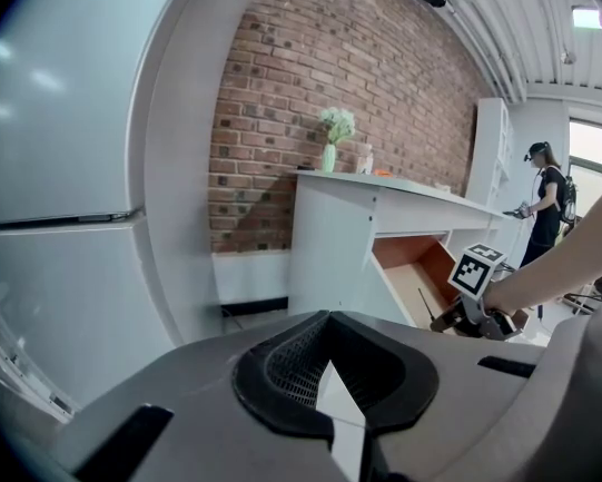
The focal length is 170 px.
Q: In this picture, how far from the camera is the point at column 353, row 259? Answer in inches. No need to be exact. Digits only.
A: 12
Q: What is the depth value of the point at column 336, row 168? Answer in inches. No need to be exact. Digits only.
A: 31
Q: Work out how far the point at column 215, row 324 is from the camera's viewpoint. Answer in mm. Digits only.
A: 588
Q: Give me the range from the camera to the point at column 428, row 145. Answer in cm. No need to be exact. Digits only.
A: 89
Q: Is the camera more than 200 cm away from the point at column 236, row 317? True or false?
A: false
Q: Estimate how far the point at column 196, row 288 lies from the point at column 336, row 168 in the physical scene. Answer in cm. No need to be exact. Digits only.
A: 75
